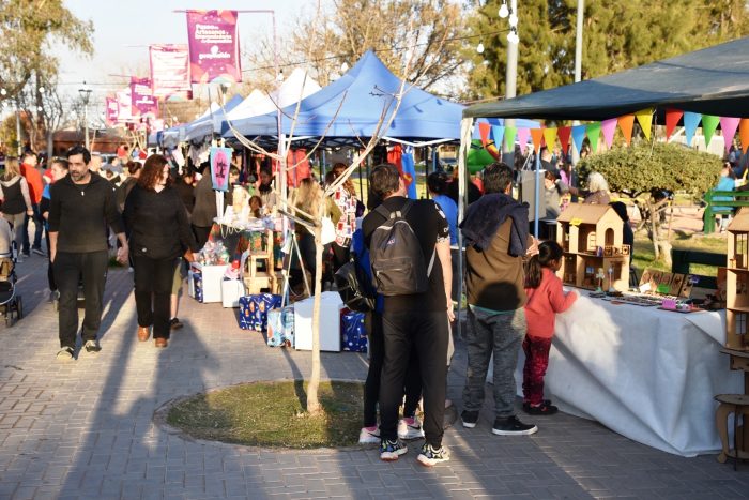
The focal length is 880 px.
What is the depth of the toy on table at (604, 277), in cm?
697.7
